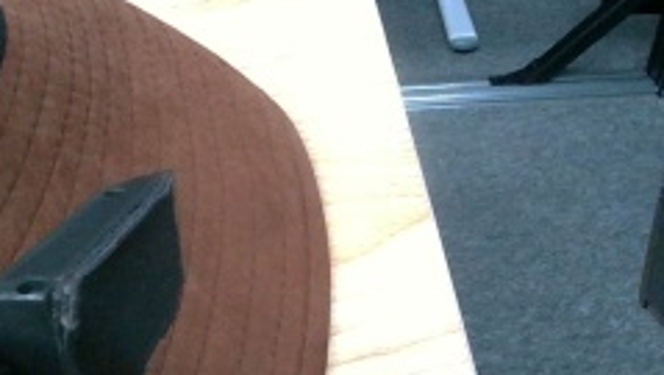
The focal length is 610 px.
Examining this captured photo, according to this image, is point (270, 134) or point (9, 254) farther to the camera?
point (270, 134)

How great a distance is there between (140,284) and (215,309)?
0.220ft

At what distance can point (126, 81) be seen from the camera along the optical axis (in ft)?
0.582

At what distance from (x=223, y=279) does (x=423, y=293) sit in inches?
2.04

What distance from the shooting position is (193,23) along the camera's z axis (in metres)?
0.290

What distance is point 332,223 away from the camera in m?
0.181

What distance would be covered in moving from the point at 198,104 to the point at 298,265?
0.063 m

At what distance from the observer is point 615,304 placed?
874 mm

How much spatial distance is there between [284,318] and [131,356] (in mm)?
73

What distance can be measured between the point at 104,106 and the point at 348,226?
7.6 cm

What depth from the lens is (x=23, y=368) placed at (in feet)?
0.208

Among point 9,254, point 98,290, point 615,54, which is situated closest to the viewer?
point 98,290

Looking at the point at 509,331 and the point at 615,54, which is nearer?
the point at 509,331

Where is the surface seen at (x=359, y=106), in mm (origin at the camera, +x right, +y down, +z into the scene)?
(11, -30, 227)

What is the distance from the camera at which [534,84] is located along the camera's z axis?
1.290 metres

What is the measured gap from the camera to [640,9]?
1266 millimetres

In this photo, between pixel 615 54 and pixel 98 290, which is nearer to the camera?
pixel 98 290

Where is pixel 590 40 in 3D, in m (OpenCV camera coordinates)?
(0.528, -0.301, 1.209)

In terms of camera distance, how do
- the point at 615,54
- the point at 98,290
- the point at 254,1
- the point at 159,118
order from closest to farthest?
the point at 98,290, the point at 159,118, the point at 254,1, the point at 615,54

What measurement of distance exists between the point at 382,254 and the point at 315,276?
0.067 feet

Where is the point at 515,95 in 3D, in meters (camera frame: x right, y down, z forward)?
(0.391, -0.196, 1.272)

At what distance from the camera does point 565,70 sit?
51.95 inches

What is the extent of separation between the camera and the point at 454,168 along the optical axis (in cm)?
112.2
